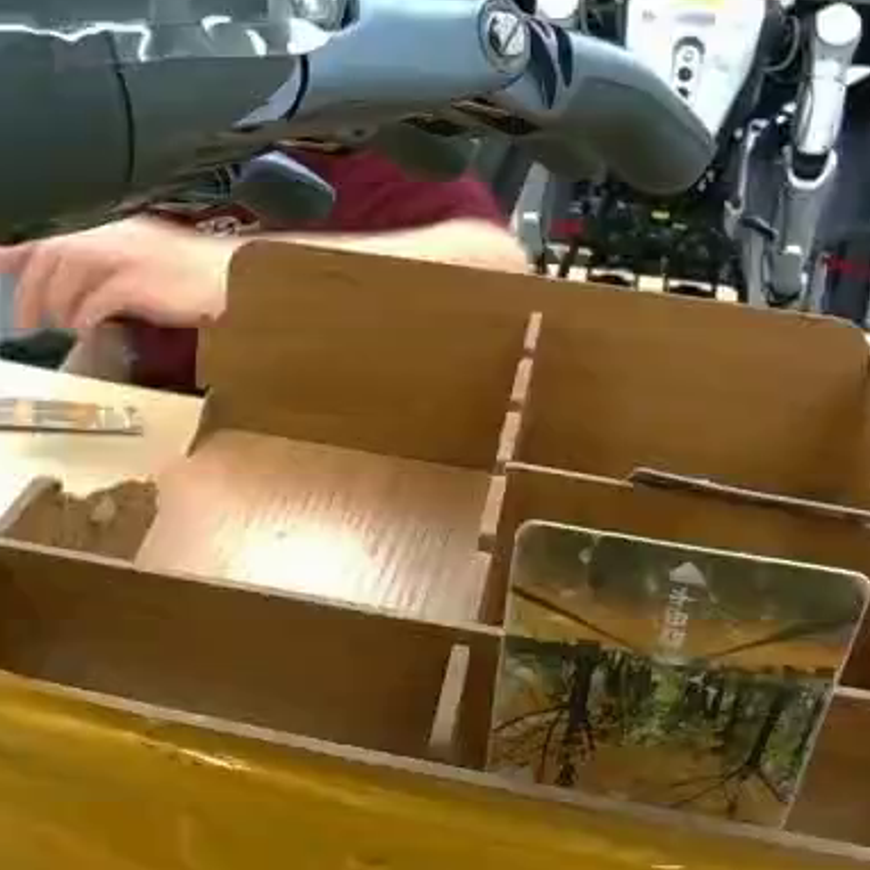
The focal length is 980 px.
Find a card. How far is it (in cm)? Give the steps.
Location: (677, 641)
Edges: (506, 648), (827, 701)
Apparent size = √((827 - 506)² + (701 - 648)²) = 325 px
Physical size ≈ 4.2 cm
Distance = focal length × physical size / apparent size = 980 × 4.2 / 325 = 12.7 cm
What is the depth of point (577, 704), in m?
0.13
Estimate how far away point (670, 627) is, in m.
0.12
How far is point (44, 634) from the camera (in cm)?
16.0
